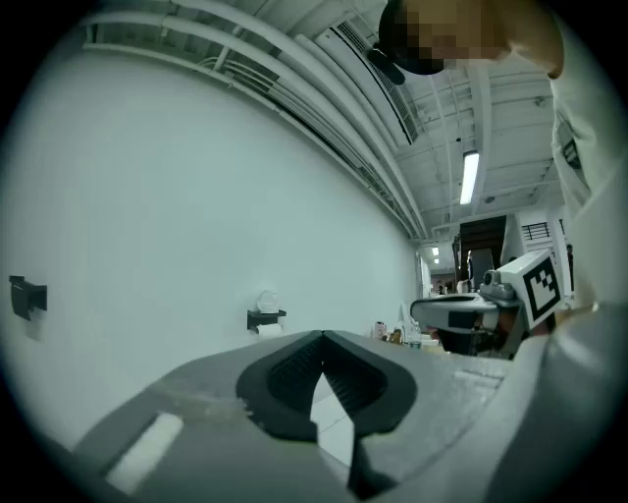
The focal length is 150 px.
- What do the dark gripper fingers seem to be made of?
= Black plastic or rubber
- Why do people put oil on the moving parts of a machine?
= Oil reduces friction, so the parts move smoothly and wear out more slowly.
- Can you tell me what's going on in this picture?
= A fisheye view past a black gripper shows a pale wall with small dark holders on it, pipes along the ceiling, and a person leaning in at the upper right beside a device with a black-and-white square marker.
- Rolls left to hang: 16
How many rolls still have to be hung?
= There are 16 rolls left to hang.
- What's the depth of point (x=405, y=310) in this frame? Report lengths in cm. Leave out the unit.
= 226.8
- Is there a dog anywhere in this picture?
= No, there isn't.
